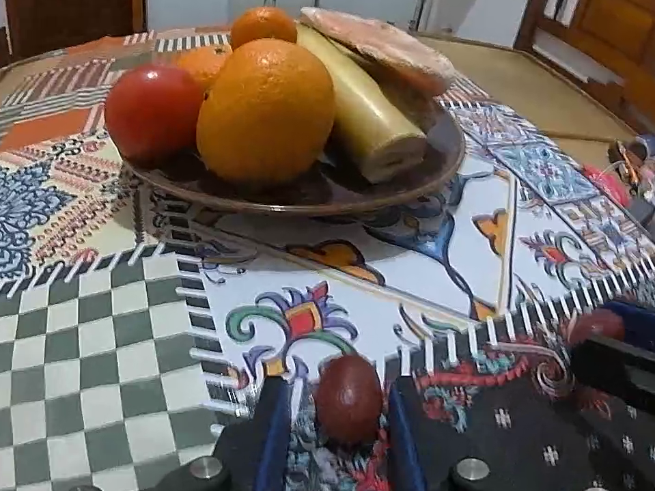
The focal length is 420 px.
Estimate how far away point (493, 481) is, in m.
0.073
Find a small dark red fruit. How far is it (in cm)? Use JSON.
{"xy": [347, 400], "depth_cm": 11.6}
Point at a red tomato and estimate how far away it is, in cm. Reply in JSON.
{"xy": [154, 113], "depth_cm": 15.7}
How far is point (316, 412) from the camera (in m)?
0.120
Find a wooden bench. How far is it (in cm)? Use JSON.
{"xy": [647, 26], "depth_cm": 89.4}
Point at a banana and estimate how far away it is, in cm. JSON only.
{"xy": [368, 115], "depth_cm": 18.1}
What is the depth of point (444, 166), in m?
0.203
